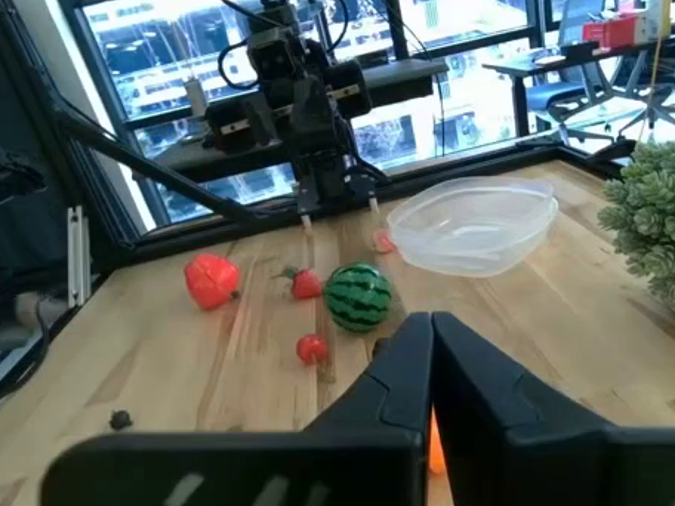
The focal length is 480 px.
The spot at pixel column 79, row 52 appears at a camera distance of 324.7cm.
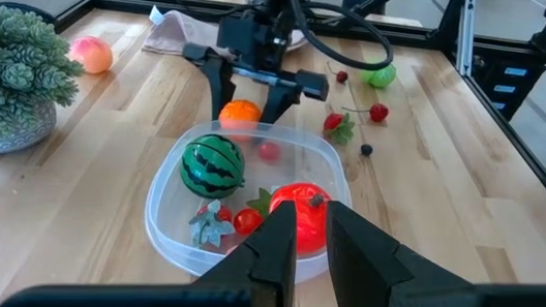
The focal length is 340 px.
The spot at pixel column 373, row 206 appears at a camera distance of 35.2cm.
